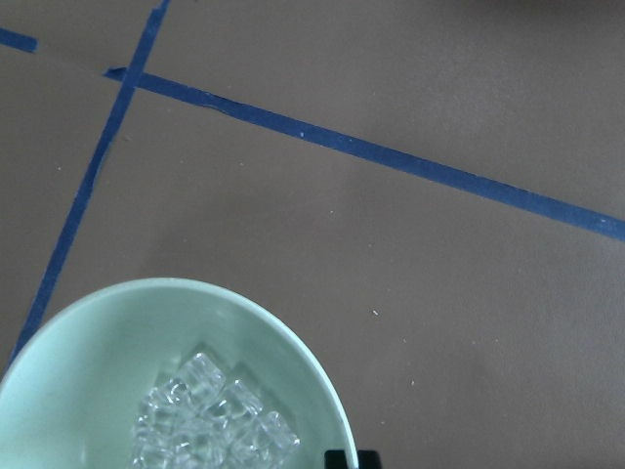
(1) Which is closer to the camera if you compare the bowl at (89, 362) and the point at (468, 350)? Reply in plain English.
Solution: Between the bowl at (89, 362) and the point at (468, 350), the one that comes first in depth is the bowl at (89, 362).
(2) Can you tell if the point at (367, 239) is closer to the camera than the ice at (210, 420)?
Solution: No
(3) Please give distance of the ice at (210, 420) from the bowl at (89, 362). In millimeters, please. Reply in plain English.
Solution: The actual distance between the ice at (210, 420) and the bowl at (89, 362) is close to 59mm.
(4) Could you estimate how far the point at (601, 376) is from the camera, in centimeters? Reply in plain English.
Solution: The point at (601, 376) is at a depth of 22.4cm.
